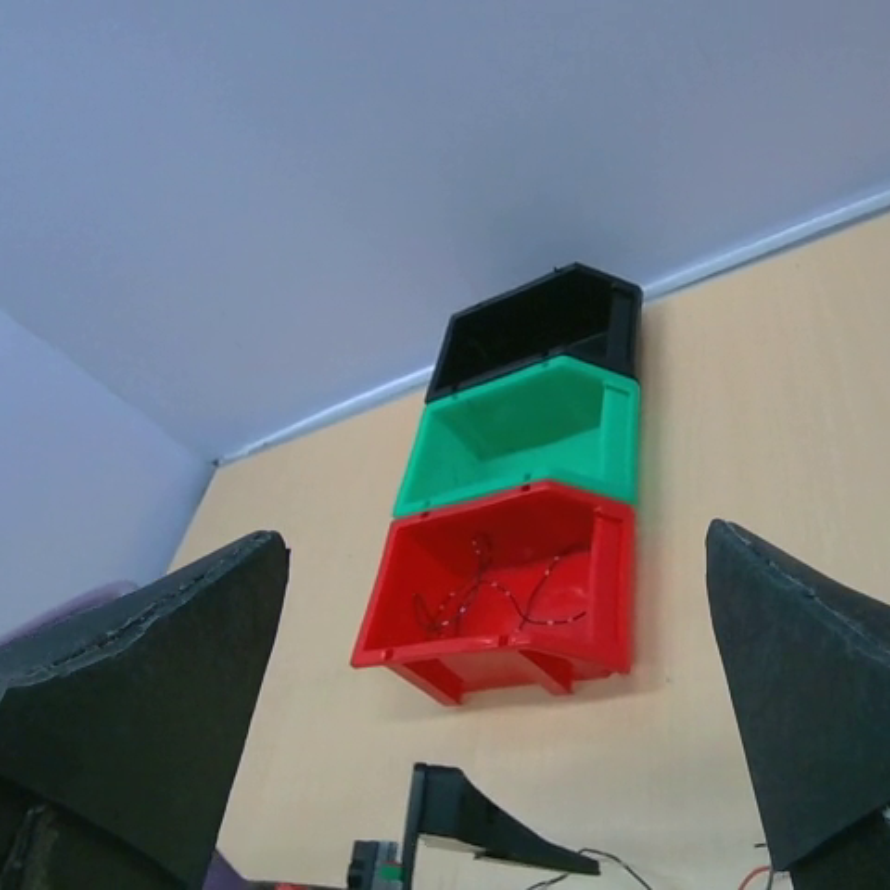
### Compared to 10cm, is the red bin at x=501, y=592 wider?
Yes

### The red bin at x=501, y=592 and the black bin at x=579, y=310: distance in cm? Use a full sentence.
Taking depth into account, the red bin at x=501, y=592 and the black bin at x=579, y=310 are 26.9cm apart.

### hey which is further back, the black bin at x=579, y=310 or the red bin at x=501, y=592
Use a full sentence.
As for the black bin at x=579, y=310 and the red bin at x=501, y=592, the farther away is the black bin.

